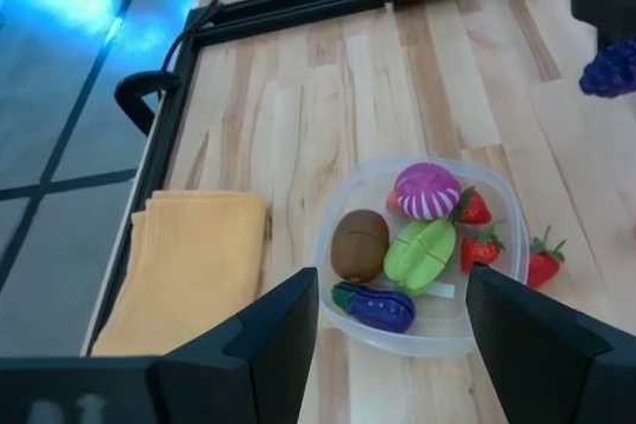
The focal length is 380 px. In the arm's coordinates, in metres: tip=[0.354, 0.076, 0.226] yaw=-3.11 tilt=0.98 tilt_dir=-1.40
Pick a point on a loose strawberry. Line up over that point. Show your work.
Loose strawberry: at (543, 262)
Going straight down, the gripper lands at: (429, 408)
Error right in the picture ≈ 0.103 m
Error up in the picture ≈ 0.097 m
Picture right, in the arm's axes = (cos(yaw), sin(yaw)) = (cos(-3.11), sin(-3.11)) = (-1.000, -0.032)
Picture up, in the arm's axes = (-sin(yaw), cos(yaw)) = (0.032, -1.000)
Move = error right × picture right + error up × picture up = 0.103 × (-1.000, -0.032) + 0.097 × (0.032, -1.000) = (-0.100, -0.100) m
New position = tip + move = (0.354, 0.076) + (-0.100, -0.100) = (0.254, -0.024) m
Distance to move = √((-0.100)² + (-0.100)²) = 0.141 m
Lined up before moving (within 0.02 m)? 0.141 ≥ 0.02, so no
